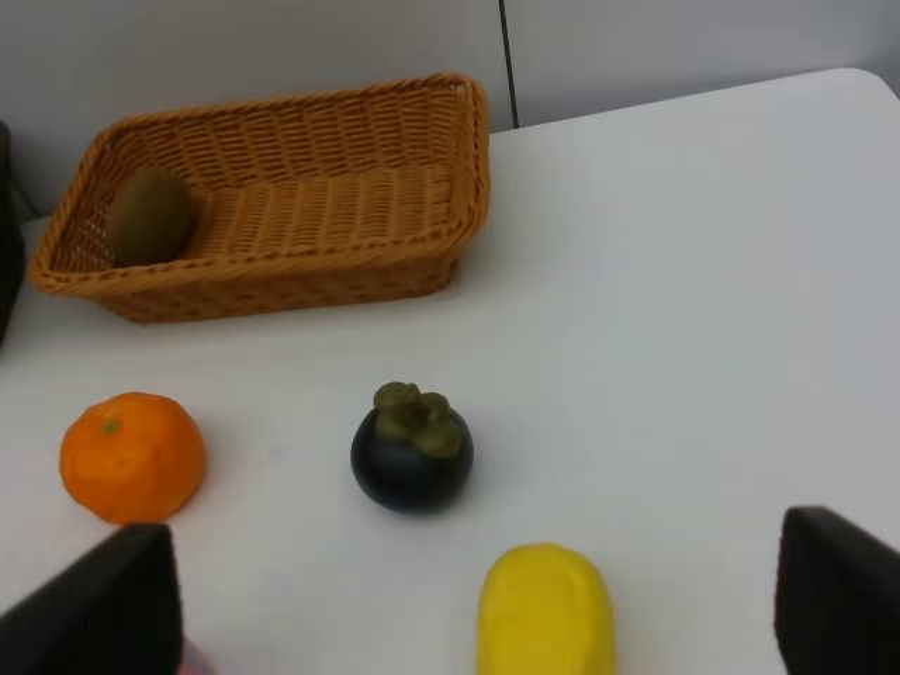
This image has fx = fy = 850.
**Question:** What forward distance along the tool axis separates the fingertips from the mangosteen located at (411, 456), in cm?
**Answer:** 25.9 cm

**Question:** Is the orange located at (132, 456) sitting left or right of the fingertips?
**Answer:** left

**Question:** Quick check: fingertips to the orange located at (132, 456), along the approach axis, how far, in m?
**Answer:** 0.289 m

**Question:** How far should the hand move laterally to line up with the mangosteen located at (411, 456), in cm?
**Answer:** left 1.5 cm

